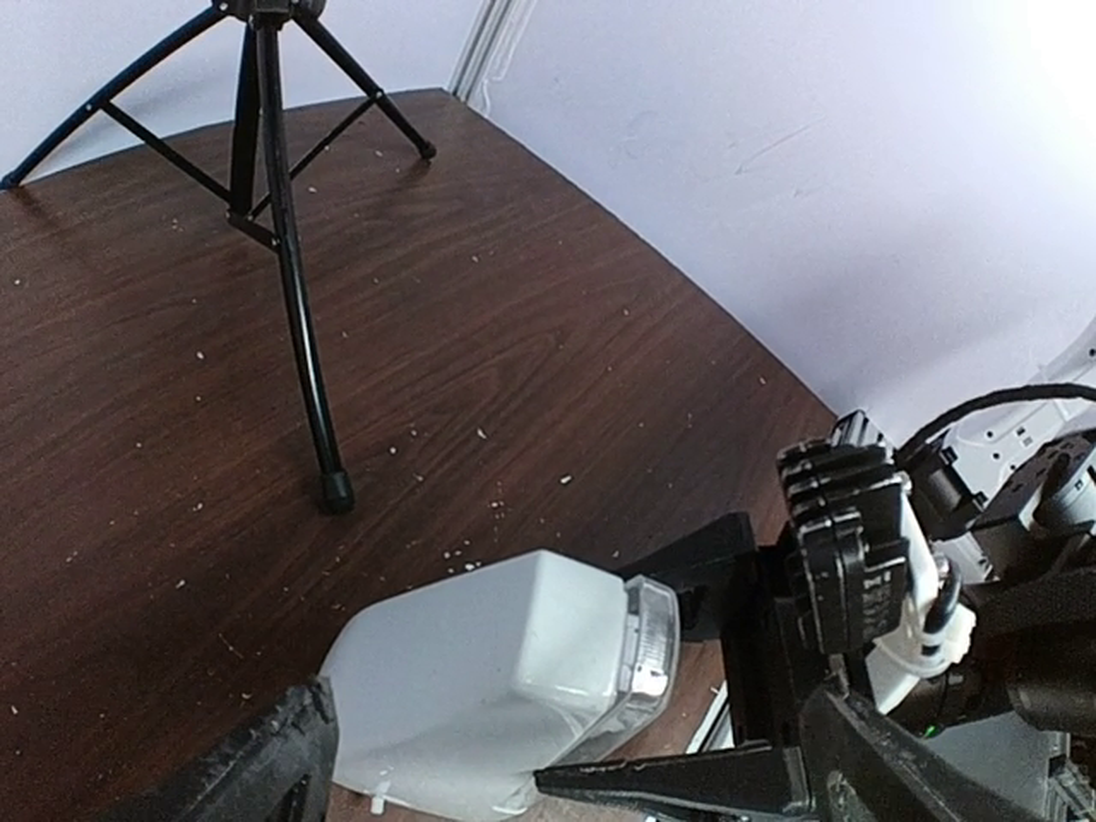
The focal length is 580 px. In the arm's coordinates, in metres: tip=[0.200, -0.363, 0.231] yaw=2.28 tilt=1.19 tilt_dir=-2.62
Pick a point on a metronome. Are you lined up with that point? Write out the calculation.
Metronome: pixel (488, 668)
Spot straight below the gripper: (445, 767)
Gap right in the image ≈ -0.003 m
Gap up in the image ≈ 0.021 m
Image right, in the arm's axes = (cos(yaw), sin(yaw)) = (cos(2.28), sin(2.28)) = (-0.651, 0.759)
Image up, in the arm's axes = (-sin(yaw), cos(yaw)) = (-0.759, -0.651)
Move = gap right × image right + gap up × image up = -0.003 × (-0.651, 0.759) + 0.021 × (-0.759, -0.651) = (-0.014, -0.016) m
New position = tip + move = (0.200, -0.363) + (-0.014, -0.016) = (0.186, -0.379) m
Length of the move = √((-0.014)² + (-0.016)²) = 0.021 m
Lined up (within 0.02 m)? 0.021 ≥ 0.02, so no
